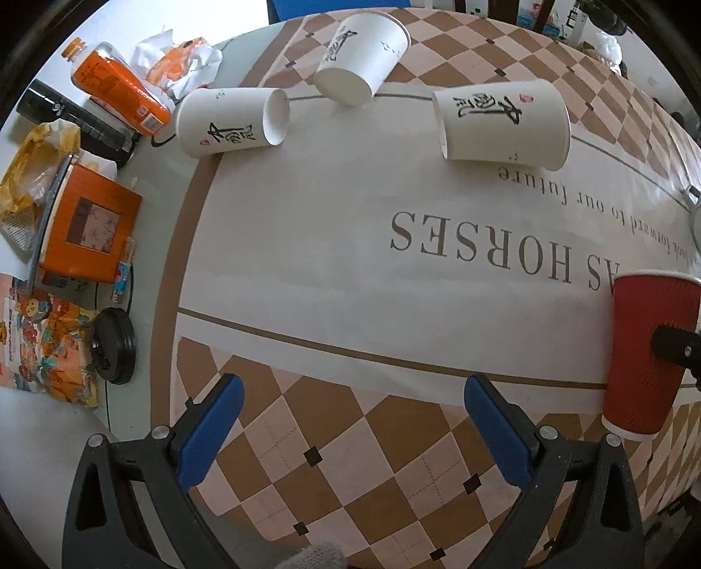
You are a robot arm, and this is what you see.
Query: What's the camera depth reading for the spot at pixel [536, 464]? I need it in inches.
Result: 2.1
Query: need distance the spot at pixel [182, 112] to the spot at pixel [260, 296]
I need it in inches.
Result: 7.2
Query: If I'm looking through this camera, how far away is the spot at pixel [286, 337]? I need it in inches.
Result: 7.3
Query: Estimate how far from the lens the spot at pixel [260, 296] is. I need it in inches.
Result: 7.7
Query: From where this photo was taken, how far away is the spot at pixel [327, 371]? I need it in inches.
Result: 7.0
Query: Report the depth value at the spot at pixel [182, 112]. I need it in inches.
Result: 6.2
Query: Estimate the distance between the camera and the spot at pixel [375, 198]. I need it in inches.
Result: 7.4
